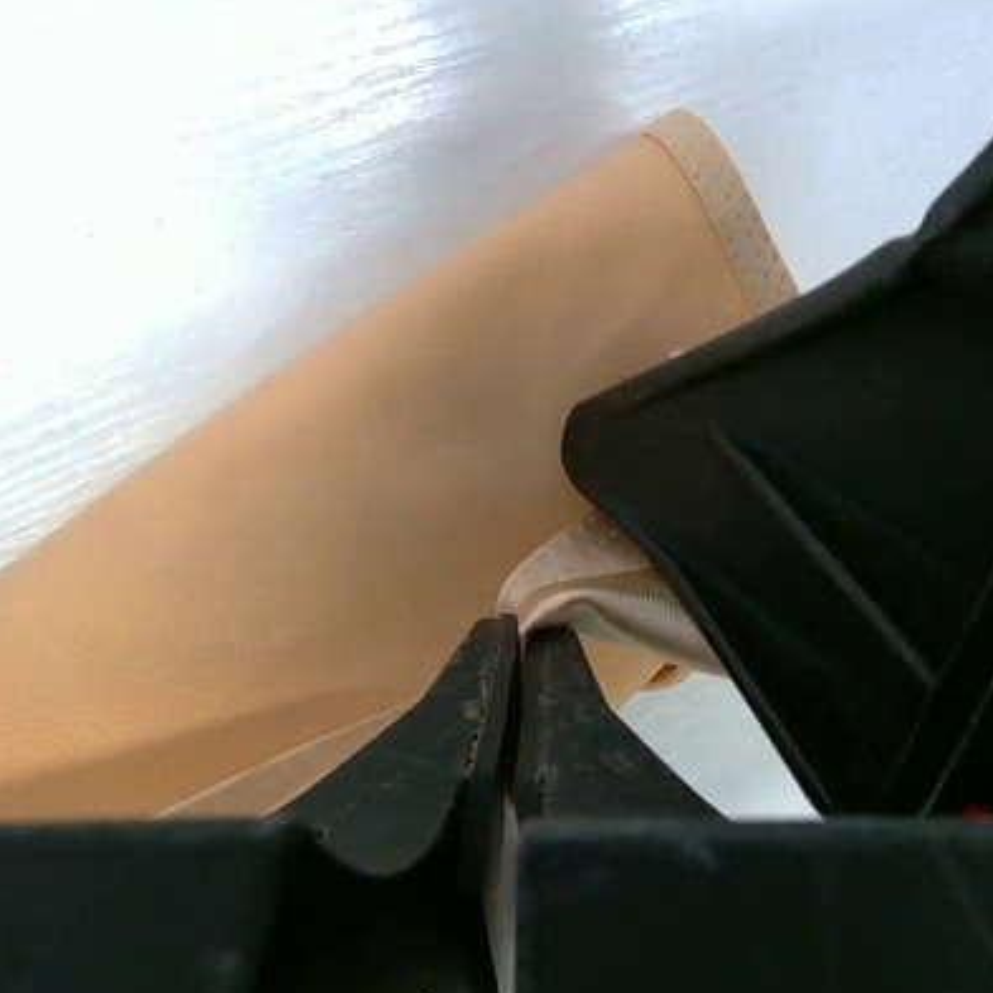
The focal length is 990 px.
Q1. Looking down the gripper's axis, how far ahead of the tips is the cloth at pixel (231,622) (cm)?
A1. 1.4 centimeters.

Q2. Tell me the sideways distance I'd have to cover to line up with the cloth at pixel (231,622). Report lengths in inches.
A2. 2.0 inches to the left.

